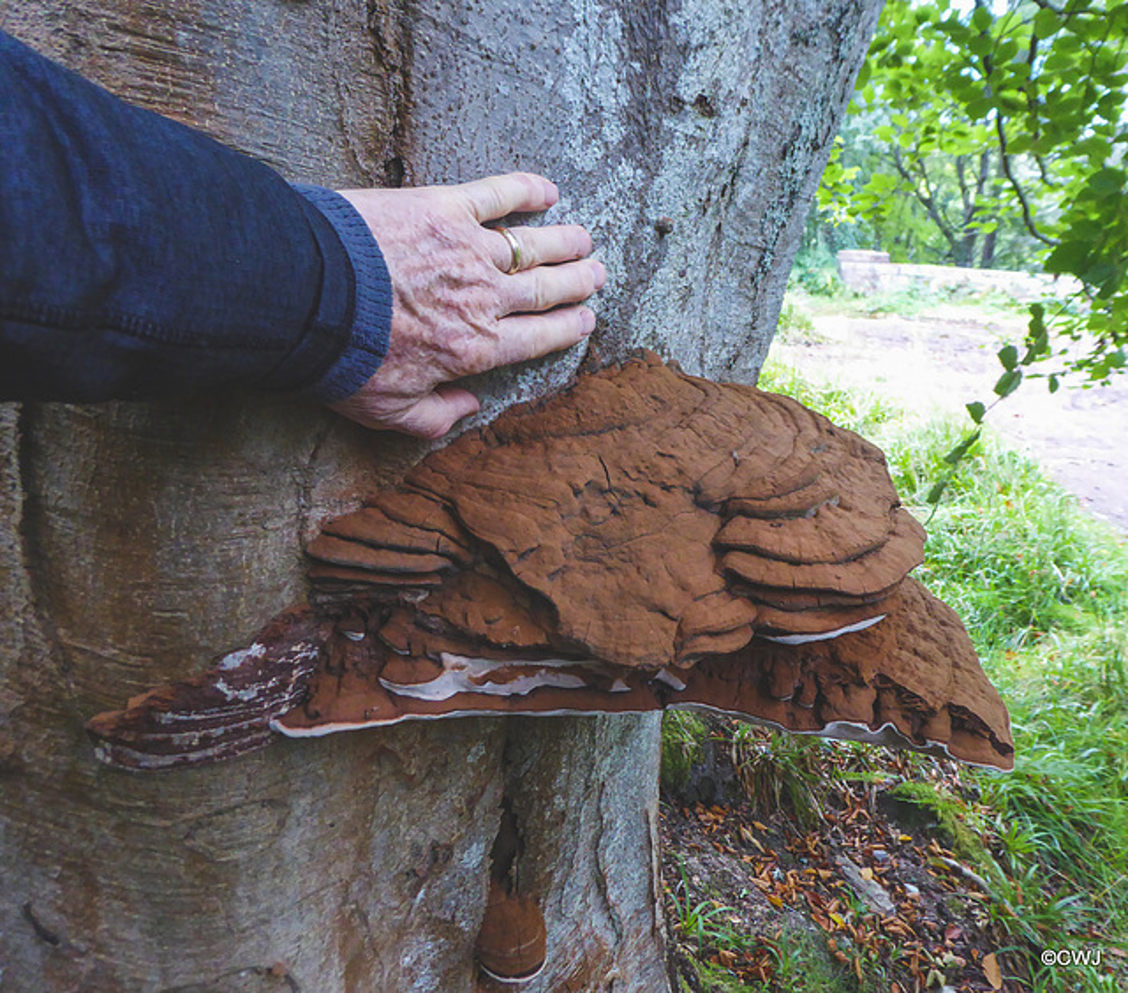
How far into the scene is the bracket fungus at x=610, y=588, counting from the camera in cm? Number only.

55.6

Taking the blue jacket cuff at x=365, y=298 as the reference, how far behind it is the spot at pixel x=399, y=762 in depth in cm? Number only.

14.7

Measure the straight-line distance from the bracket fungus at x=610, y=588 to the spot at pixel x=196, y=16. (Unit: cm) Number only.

38.8

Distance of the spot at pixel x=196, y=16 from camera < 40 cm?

no

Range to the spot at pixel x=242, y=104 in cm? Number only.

52.4

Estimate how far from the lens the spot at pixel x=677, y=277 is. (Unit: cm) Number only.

73.2

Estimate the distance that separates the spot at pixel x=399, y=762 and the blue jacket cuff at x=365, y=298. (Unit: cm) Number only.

33.2

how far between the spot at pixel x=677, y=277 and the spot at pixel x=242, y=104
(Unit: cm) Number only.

34.3

